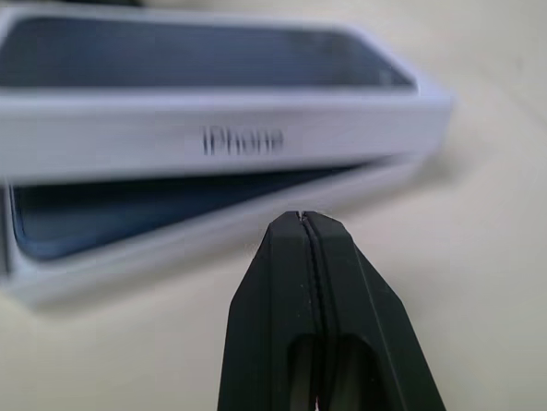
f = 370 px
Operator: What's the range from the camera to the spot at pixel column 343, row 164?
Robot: 0.141 m from the camera.
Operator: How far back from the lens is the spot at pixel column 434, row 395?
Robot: Looks like 0.054 m.
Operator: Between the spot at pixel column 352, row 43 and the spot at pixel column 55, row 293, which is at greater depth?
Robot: The spot at pixel column 352, row 43.
